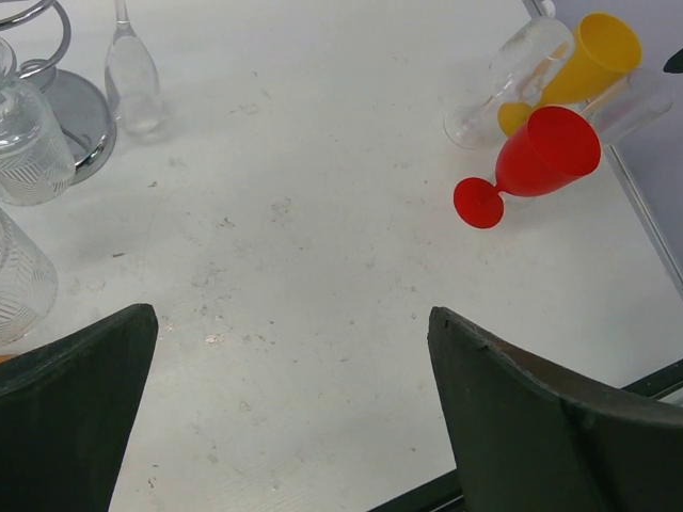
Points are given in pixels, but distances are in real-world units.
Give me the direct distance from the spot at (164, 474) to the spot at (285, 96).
0.471m
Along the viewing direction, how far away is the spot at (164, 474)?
0.442m
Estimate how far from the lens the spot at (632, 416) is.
0.065m
